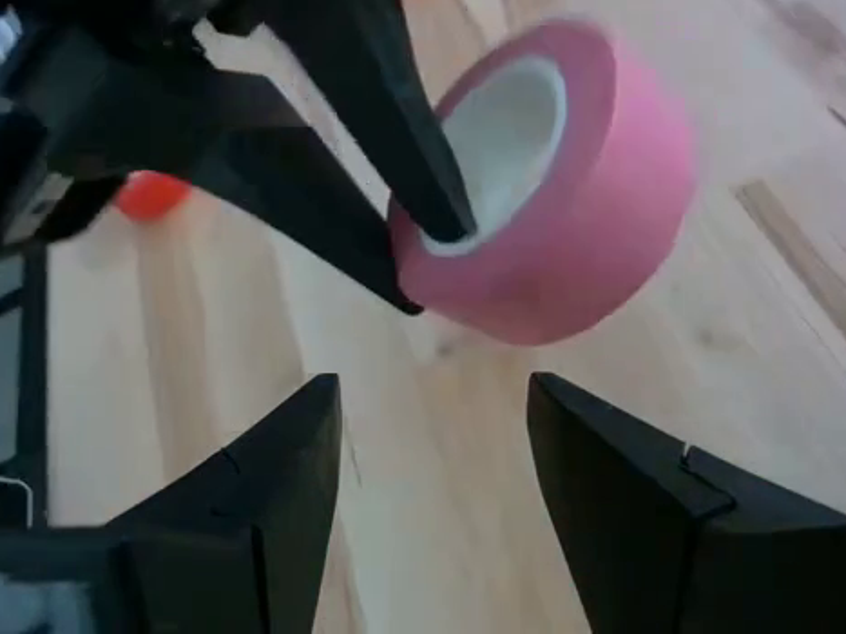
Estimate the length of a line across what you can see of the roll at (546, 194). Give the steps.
True size ≈ 5.8 cm
Edge pixels: (481, 330), (618, 44)
Size in pixels = sqrt((618 - 481)^2 + (330 - 44)^2) = 317 px
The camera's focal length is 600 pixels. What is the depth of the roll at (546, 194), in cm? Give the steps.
Depth = focal length * true size / size in pixels = 600 * 5.8 / 317 = 11.0 cm
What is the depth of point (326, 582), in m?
0.209
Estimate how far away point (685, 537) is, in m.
0.065
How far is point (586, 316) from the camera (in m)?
0.111
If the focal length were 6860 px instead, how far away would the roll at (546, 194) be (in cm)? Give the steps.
Depth = focal length * true size / size in pixels = 6860 * 5.8 / 317 = 125.5 cm
